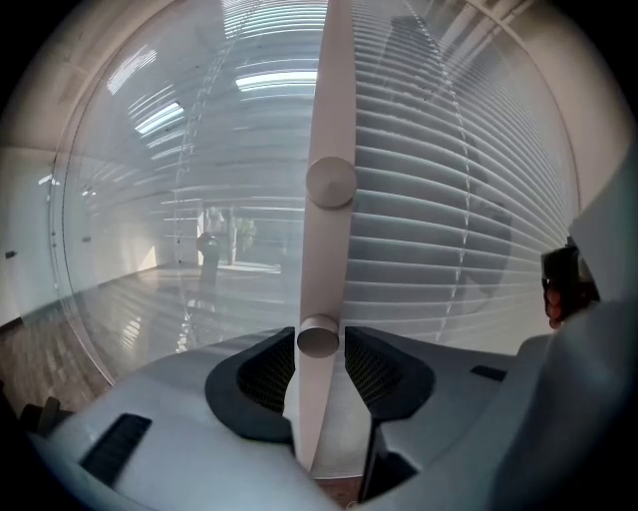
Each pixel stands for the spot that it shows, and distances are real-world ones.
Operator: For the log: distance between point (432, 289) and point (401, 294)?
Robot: Around 0.043 metres
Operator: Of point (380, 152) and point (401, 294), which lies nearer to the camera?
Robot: Point (380, 152)
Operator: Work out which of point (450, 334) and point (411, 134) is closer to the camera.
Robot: Point (411, 134)
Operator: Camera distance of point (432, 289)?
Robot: Around 0.150 metres
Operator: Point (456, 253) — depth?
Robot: Around 0.144 metres
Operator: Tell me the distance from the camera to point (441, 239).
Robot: Around 0.144 metres
